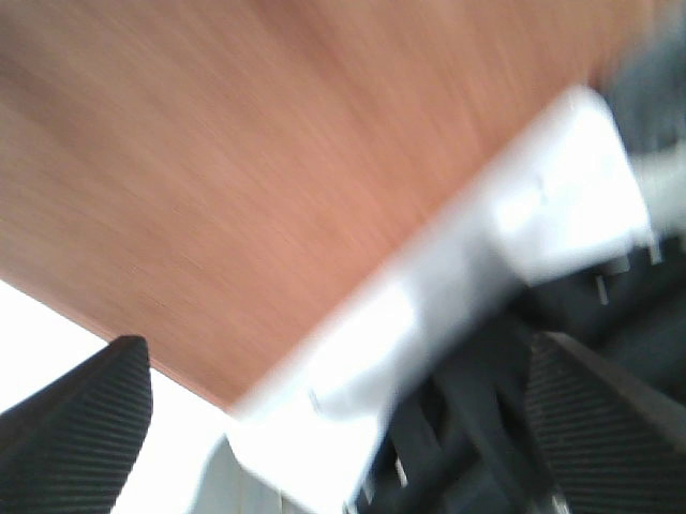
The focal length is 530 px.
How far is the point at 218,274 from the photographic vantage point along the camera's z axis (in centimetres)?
21.3

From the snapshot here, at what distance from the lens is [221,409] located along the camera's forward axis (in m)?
0.24

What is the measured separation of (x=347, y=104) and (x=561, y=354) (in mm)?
125

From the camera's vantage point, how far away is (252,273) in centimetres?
21.8

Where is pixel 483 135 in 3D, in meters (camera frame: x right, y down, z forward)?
(0.061, -0.042, 0.225)

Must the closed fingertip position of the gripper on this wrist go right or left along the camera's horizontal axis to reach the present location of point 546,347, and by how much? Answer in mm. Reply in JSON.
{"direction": "right", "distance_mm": 44}

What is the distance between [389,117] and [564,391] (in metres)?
0.13

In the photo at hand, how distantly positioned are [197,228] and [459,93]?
116mm

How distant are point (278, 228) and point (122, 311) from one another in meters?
0.07

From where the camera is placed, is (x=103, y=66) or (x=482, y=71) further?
(x=482, y=71)

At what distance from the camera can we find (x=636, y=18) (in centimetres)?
22.5

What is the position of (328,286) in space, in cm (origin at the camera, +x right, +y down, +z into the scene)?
(-0.6, 2.3, 23.3)

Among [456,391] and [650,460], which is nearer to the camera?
[650,460]

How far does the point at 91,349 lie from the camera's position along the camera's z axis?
0.690 feet

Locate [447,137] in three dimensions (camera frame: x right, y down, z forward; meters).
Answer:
(0.044, -0.040, 0.220)

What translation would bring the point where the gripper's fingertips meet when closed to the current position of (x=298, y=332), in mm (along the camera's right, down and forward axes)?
(-19, 13, 118)

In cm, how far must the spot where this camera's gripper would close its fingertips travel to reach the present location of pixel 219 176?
10.2

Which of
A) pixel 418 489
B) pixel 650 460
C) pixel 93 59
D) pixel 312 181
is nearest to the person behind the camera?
pixel 650 460

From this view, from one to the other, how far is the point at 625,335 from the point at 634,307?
0.03 metres

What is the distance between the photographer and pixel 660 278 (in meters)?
0.43

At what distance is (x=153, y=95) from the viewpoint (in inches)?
6.93

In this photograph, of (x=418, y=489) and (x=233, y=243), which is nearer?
(x=233, y=243)

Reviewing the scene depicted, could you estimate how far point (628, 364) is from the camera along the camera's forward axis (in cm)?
39.2

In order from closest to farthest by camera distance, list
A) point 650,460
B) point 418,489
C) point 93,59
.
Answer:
point 650,460, point 93,59, point 418,489

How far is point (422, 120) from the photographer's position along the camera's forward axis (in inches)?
8.36

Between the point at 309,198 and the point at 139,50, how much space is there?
0.261ft

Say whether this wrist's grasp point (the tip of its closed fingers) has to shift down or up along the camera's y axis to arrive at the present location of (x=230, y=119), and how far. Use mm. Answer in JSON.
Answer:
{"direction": "up", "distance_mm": 72}
